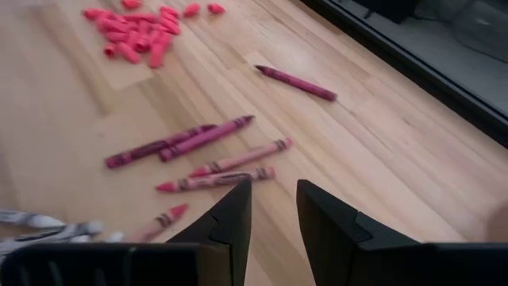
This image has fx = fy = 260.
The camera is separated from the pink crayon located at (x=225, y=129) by 0.223m.
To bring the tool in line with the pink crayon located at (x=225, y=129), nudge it left.
